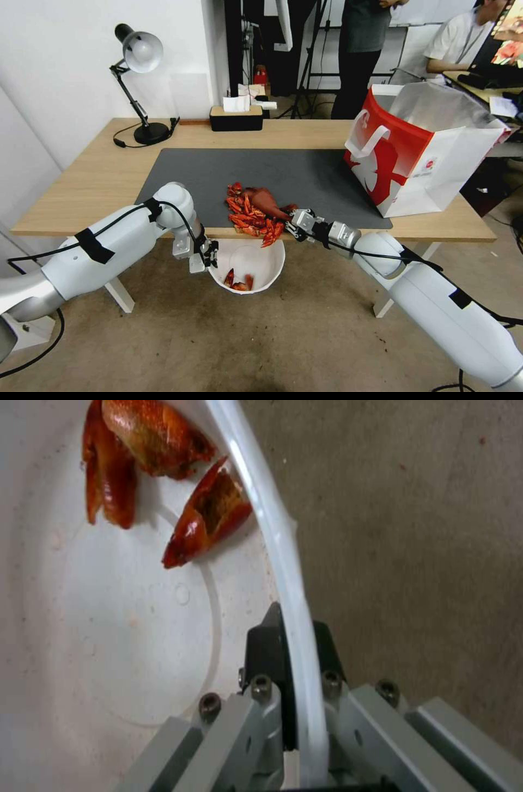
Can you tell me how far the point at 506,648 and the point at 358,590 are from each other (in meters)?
0.364

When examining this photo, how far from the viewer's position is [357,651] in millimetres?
764

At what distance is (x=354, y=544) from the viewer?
692 millimetres

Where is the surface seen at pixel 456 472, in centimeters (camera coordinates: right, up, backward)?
(44.2, 20.9, -60.0)

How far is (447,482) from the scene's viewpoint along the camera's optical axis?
608 millimetres

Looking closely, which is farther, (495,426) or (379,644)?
(379,644)

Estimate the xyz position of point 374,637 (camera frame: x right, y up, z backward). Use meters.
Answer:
(0.309, -0.086, -0.733)

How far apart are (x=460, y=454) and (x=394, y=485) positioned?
0.138m

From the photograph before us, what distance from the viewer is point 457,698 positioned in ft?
2.335

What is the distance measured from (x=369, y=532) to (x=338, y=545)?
7.8cm

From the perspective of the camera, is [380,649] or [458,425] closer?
[458,425]

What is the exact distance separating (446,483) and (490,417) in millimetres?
117

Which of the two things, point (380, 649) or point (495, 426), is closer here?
point (495, 426)

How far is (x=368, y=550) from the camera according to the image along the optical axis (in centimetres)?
68.6

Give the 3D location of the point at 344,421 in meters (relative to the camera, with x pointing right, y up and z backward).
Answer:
(0.198, 0.312, -0.635)

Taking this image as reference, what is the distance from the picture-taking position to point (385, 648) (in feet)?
2.402

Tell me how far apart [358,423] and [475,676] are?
1.869 feet

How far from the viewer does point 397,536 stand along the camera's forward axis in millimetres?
661

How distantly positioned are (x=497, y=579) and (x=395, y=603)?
22.1 cm

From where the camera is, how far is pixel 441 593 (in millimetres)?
663

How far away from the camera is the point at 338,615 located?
2.450 feet
